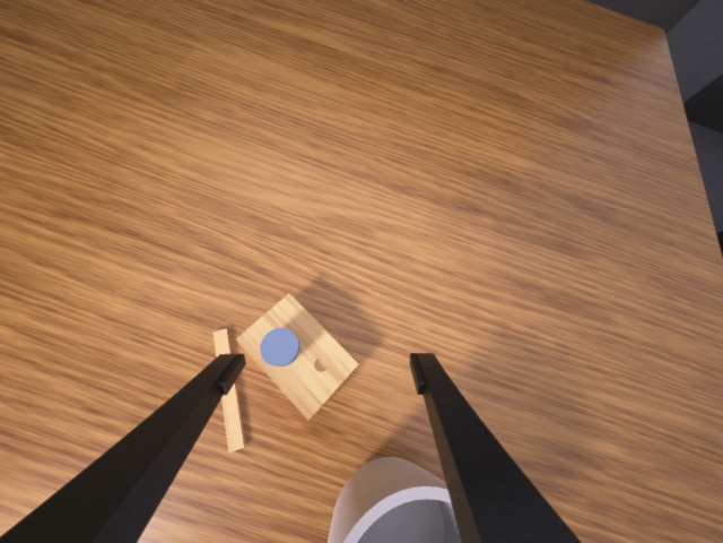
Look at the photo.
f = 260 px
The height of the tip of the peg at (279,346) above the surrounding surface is 1.5 cm.
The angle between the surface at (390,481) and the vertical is 4 deg.
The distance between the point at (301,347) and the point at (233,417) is 6.4 cm.
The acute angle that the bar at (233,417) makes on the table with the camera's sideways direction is 72 deg.
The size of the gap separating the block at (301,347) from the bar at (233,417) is 1.0 cm.
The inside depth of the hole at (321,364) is 0.3 cm.
